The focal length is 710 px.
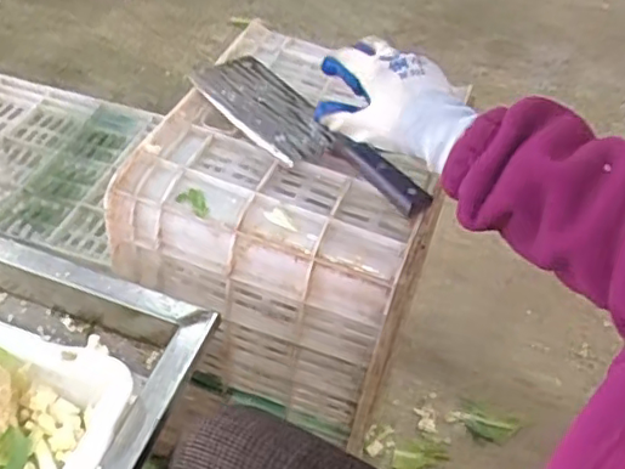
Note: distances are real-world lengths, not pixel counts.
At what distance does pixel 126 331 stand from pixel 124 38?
125.6cm

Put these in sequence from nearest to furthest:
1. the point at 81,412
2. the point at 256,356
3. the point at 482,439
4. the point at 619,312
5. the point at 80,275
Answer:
1. the point at 619,312
2. the point at 81,412
3. the point at 80,275
4. the point at 256,356
5. the point at 482,439

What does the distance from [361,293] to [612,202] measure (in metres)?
0.21

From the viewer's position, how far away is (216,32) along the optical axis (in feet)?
5.34

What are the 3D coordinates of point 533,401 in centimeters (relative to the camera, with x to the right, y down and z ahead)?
(33.2, 25.1, 107.7)

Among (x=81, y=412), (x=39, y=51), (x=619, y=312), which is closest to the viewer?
(x=619, y=312)

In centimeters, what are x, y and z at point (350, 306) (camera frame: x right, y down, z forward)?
(3.2, 6.2, 60.4)

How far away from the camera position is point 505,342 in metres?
1.16

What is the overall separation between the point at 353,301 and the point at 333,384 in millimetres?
126

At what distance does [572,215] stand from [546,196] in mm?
21

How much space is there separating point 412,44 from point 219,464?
4.968ft

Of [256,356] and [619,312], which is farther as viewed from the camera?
[256,356]

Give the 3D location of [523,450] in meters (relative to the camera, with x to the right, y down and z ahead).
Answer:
(0.298, 0.304, 1.011)

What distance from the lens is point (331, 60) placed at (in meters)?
0.58

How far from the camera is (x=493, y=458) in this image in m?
1.00

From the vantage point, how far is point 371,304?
592mm

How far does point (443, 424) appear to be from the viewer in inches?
40.86

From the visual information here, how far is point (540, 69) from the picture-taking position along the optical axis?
205.6 centimetres

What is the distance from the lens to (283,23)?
1806 millimetres

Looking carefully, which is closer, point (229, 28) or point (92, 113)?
point (92, 113)

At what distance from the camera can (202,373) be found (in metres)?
0.74

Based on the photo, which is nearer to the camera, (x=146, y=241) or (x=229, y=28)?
(x=146, y=241)

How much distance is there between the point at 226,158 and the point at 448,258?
2.270ft
